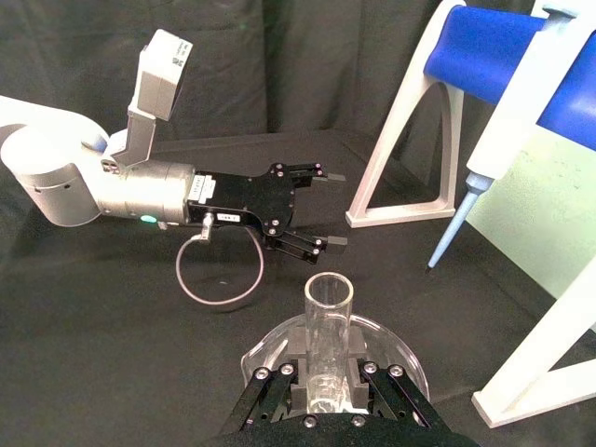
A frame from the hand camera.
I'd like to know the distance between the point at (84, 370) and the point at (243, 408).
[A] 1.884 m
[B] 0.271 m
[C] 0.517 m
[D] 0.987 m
[B]
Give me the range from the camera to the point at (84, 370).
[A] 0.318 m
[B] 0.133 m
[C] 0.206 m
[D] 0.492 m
[A]
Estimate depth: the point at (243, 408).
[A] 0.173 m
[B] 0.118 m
[B]
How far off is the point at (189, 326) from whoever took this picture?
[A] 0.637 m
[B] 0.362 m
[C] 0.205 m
[B]
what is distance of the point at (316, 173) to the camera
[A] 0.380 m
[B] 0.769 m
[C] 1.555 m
[A]
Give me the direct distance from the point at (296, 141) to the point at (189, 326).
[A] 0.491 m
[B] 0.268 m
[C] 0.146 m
[A]
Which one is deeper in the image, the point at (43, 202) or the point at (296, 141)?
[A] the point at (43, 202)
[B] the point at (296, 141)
[B]
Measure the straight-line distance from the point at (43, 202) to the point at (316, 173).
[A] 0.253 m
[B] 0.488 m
[A]
